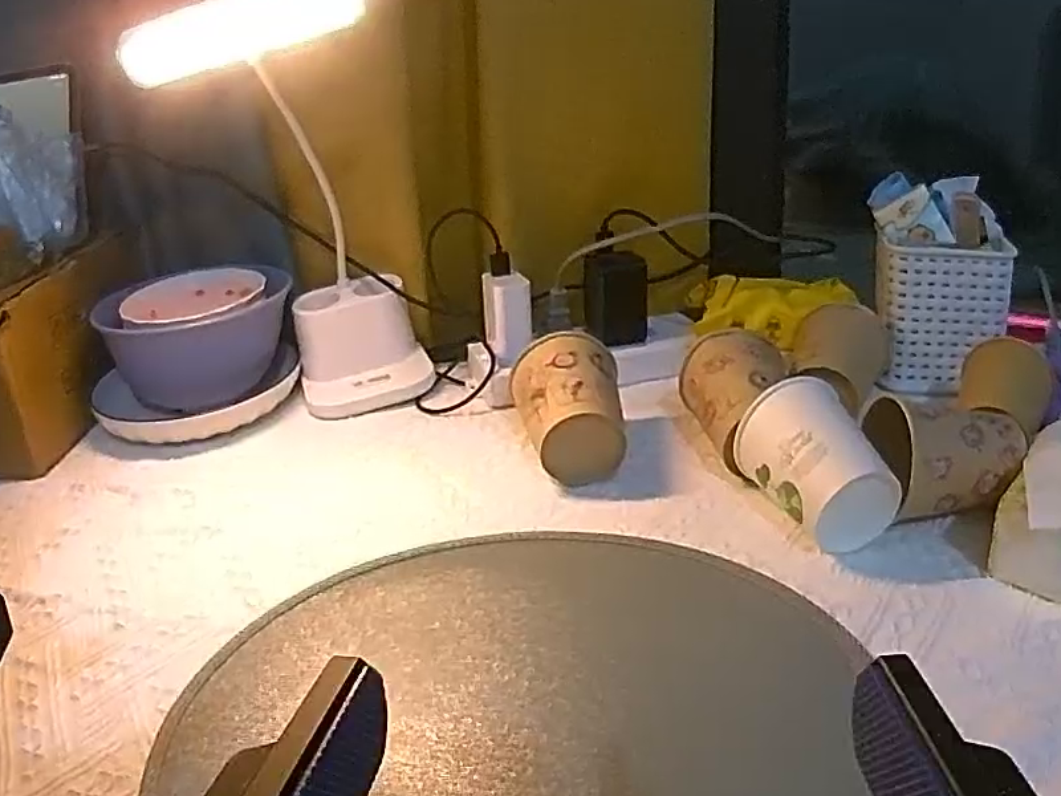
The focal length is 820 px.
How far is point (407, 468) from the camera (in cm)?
51.9
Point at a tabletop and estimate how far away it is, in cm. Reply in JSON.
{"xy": [35, 617], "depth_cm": 36.2}
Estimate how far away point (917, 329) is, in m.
0.580
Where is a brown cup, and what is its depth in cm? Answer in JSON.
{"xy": [572, 407], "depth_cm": 47.7}
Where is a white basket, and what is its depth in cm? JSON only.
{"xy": [943, 312], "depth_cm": 57.0}
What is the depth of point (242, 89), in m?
0.540
